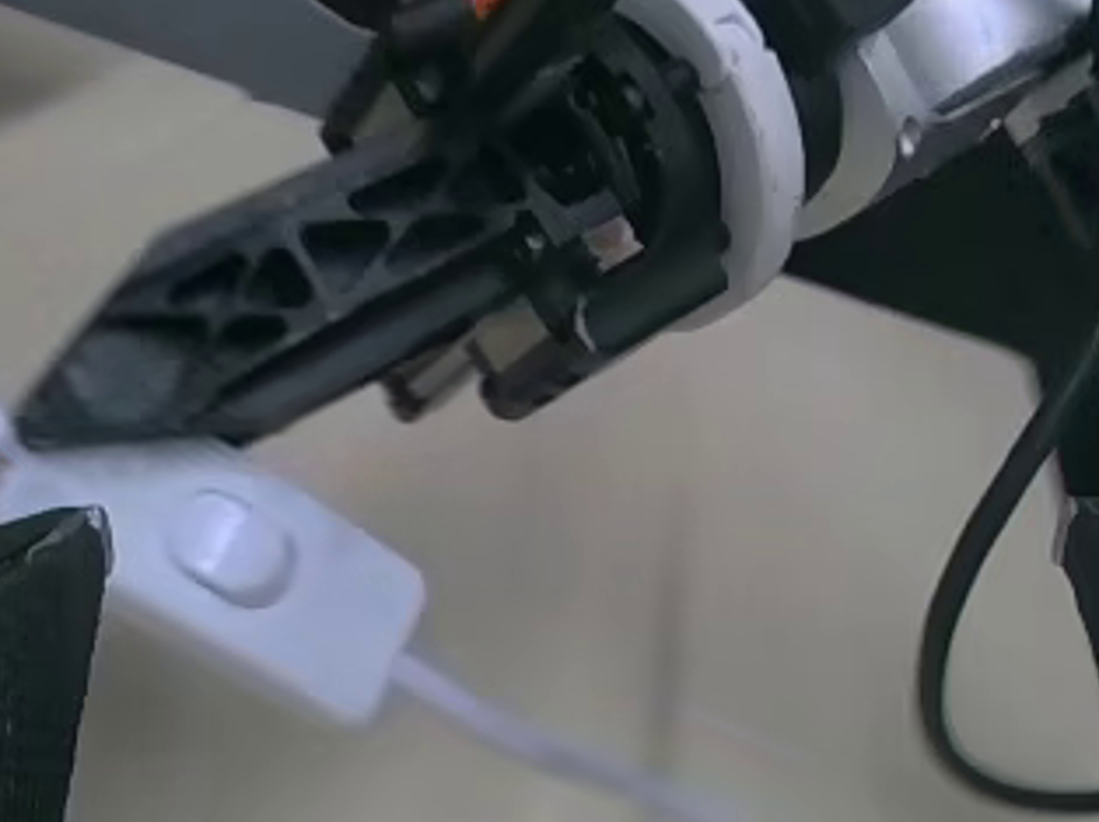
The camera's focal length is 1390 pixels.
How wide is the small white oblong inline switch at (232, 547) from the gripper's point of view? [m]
My estimate is 0.016 metres.
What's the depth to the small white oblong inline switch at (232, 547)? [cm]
About 16.9 centimetres from the camera.
